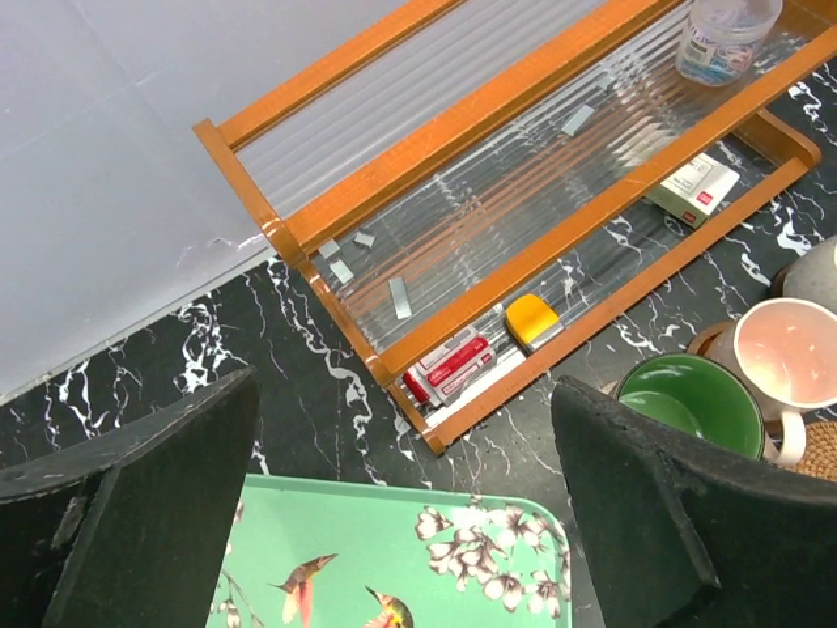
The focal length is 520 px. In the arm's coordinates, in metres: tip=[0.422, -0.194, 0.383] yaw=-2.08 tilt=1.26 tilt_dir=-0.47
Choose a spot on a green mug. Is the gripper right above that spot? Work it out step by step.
Green mug: pixel (684, 391)
Where the gripper would land: (458, 484)
Offset right in the image ≈ 0.196 m
Offset up in the image ≈ 0.068 m
Image right, in the arm's axes = (cos(yaw), sin(yaw)) = (cos(-2.08), sin(-2.08)) = (-0.487, -0.873)
Image up, in the arm's axes = (-sin(yaw), cos(yaw)) = (0.873, -0.487)
Move = offset right × image right + offset up × image up = 0.196 × (-0.487, -0.873) + 0.068 × (0.873, -0.487) = (-0.036, -0.204) m
Goal = tip + move = (0.422, -0.194) + (-0.036, -0.204) = (0.386, -0.398) m
Distance to move = √((-0.036)² + (-0.204)²) = 0.207 m
Lined up (within 0.02 m)? 0.207 ≥ 0.02, so no
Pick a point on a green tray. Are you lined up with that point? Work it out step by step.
Green tray: pixel (466, 559)
Where the gripper would land: (458, 484)
Offset right in the image ≈ 0.006 m
Offset up in the image ≈ -0.064 m
Image right, in the arm's axes = (cos(yaw), sin(yaw)) = (cos(-2.08), sin(-2.08)) = (-0.487, -0.873)
Image up, in the arm's axes = (-sin(yaw), cos(yaw)) = (0.873, -0.487)
Move = offset right × image right + offset up × image up = 0.006 × (-0.487, -0.873) + (-0.064) × (0.873, -0.487) = (-0.059, 0.026) m
Goal = tip + move = (0.422, -0.194) + (-0.059, 0.026) = (0.363, -0.168) m
Distance to move = √((-0.059)² + 0.026²) = 0.064 m
Lined up (within 0.02 m)? 0.064 ≥ 0.02, so no
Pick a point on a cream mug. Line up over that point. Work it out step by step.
Cream mug: pixel (780, 347)
Where the gripper would land: (458, 484)
Offset right in the image ≈ 0.275 m
Offset up in the image ≈ 0.101 m
Image right, in the arm's axes = (cos(yaw), sin(yaw)) = (cos(-2.08), sin(-2.08)) = (-0.487, -0.873)
Image up, in the arm's axes = (-sin(yaw), cos(yaw)) = (0.873, -0.487)
Move = offset right × image right + offset up × image up = 0.275 × (-0.487, -0.873) + 0.101 × (0.873, -0.487) = (-0.046, -0.289) m
Goal = tip + move = (0.422, -0.194) + (-0.046, -0.289) = (0.376, -0.483) m
Distance to move = √((-0.046)² + (-0.289)²) = 0.293 m
Lined up before moving (within 0.02 m)? 0.293 ≥ 0.02, so no
